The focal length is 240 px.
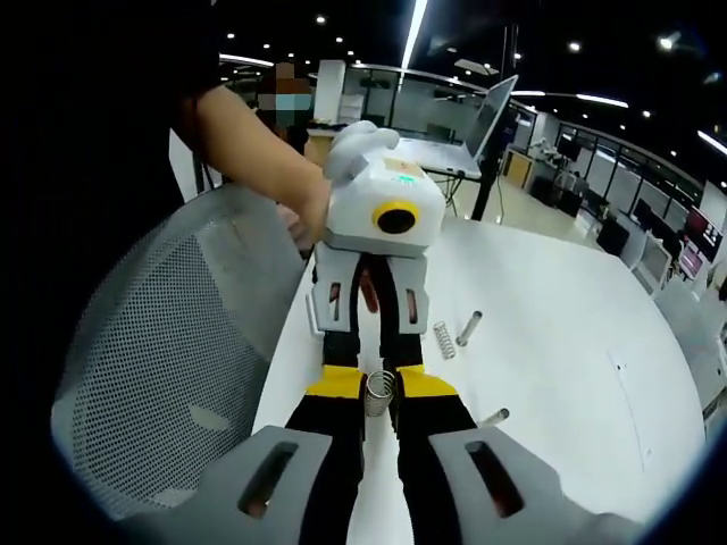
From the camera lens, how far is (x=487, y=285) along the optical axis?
15.76 inches

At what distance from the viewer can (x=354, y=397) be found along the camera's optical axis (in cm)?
8.3

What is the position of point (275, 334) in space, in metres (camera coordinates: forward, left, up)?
(0.293, 0.130, -0.088)

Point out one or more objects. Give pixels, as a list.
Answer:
- grey mesh chair (159, 340)

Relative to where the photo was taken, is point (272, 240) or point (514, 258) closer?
point (272, 240)

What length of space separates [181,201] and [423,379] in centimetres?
27.2

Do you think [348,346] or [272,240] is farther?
[272,240]

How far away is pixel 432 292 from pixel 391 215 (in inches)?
10.41

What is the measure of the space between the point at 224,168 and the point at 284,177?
83 mm

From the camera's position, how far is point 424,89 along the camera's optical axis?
4116 mm

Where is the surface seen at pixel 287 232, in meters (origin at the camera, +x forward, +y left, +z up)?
(0.358, 0.133, 0.057)

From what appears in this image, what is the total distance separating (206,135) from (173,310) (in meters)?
0.19

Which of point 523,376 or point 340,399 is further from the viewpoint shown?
point 523,376

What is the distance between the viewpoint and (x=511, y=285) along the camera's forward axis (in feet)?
1.35

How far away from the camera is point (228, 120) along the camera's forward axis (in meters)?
0.19

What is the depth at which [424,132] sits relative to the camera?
4626 mm

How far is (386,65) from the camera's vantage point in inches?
155.41

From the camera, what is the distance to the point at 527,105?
12.829 ft
